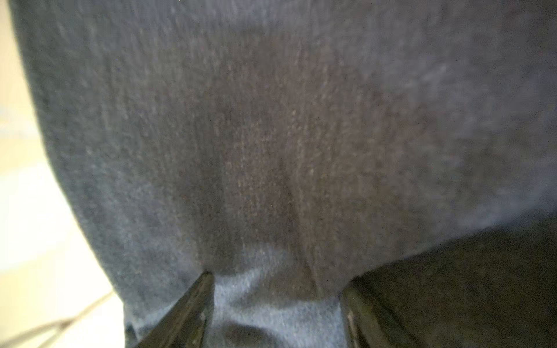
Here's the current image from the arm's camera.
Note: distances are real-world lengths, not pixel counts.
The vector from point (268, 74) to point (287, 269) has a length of 79 mm.
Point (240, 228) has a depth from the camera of 92 mm.
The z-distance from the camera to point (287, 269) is 92 mm.
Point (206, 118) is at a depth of 82 mm.
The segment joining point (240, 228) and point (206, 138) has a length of 41 mm.
